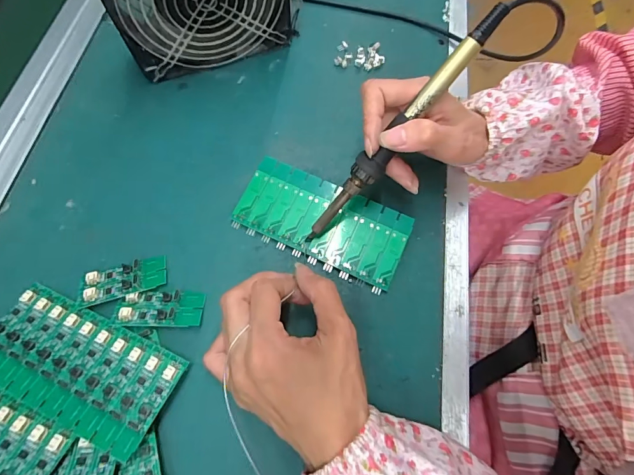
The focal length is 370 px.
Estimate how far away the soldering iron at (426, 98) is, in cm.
26.1
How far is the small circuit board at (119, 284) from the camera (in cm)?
28.2
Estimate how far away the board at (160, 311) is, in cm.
27.3
